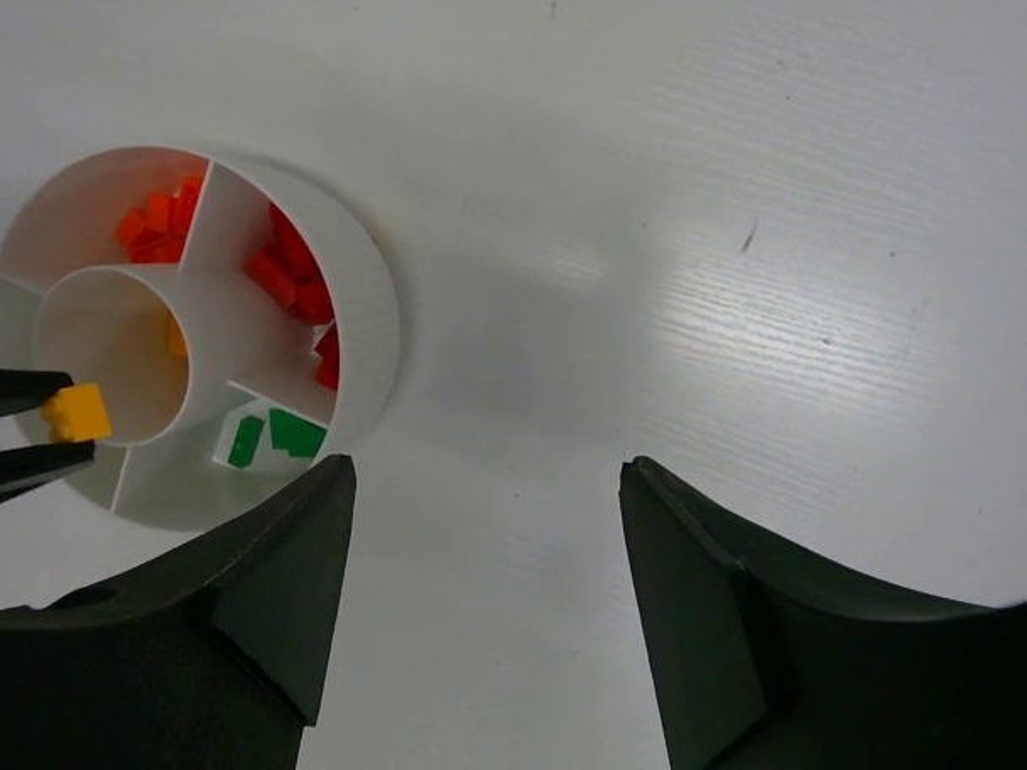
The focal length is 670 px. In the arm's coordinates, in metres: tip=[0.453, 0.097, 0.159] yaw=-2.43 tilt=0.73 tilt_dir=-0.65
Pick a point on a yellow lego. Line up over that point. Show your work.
Yellow lego: at (75, 414)
Where the gripper would land: (555, 366)
Error right in the image ≈ -0.124 m
Error up in the image ≈ 0.004 m
Image right, in the arm's axes = (cos(yaw), sin(yaw)) = (cos(-2.43), sin(-2.43)) = (-0.757, -0.653)
Image up, in the arm's axes = (-sin(yaw), cos(yaw)) = (0.653, -0.757)
Move = error right × image right + error up × image up = -0.124 × (-0.757, -0.653) + 0.004 × (0.653, -0.757) = (0.096, 0.078) m
Goal = tip + move = (0.453, 0.097) + (0.096, 0.078) = (0.549, 0.175) m
Length of the move = √(0.096² + 0.078²) = 0.124 m
Lined up to begin with (within 0.02 m)? 0.124 ≥ 0.02, so no
